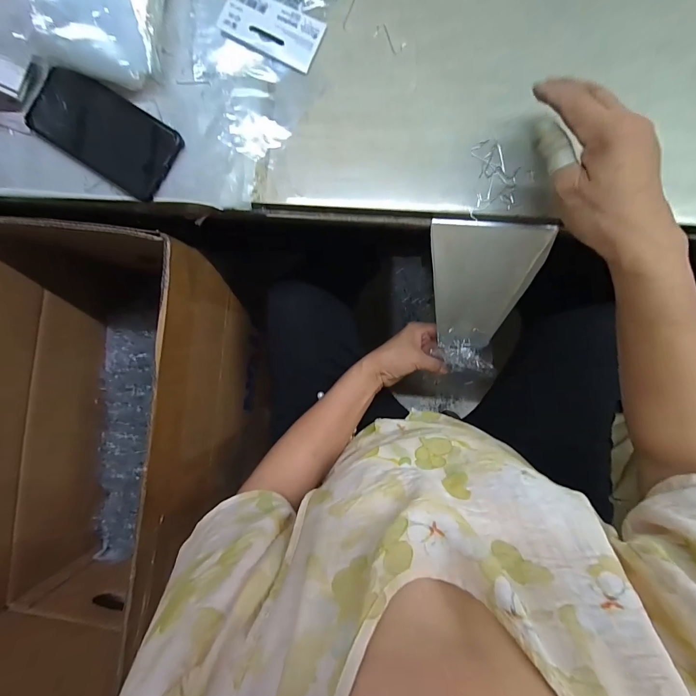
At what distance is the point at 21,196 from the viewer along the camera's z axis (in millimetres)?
394

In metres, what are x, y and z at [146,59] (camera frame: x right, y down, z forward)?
(-0.206, -0.294, 0.345)

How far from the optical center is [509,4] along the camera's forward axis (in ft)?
1.054

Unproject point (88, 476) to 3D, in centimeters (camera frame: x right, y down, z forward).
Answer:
(-52.3, 25.8, 68.3)

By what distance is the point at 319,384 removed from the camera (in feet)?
1.698

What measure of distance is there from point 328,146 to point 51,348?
59.5 centimetres

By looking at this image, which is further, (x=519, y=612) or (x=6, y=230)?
(x=6, y=230)

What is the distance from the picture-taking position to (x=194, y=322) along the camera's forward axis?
440 millimetres

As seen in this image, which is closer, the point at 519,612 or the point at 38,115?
the point at 519,612

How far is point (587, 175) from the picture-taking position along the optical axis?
0.772 feet

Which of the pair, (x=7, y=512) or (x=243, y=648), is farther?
(x=7, y=512)

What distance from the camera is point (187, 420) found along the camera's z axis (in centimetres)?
43.9

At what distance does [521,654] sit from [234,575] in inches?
6.86

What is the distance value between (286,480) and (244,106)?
0.403 metres

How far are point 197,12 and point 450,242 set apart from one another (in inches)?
14.01

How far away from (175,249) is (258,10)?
25.6 centimetres

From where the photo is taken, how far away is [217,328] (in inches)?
19.86

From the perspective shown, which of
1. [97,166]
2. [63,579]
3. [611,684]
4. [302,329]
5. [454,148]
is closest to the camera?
[611,684]

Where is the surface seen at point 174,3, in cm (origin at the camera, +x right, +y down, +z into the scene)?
(-18.1, -35.7, 35.1)

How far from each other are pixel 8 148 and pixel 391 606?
589 millimetres

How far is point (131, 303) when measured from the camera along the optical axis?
0.688m

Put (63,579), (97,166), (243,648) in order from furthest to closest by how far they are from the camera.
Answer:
1. (63,579)
2. (97,166)
3. (243,648)

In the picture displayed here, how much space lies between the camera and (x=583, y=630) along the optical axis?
182 mm
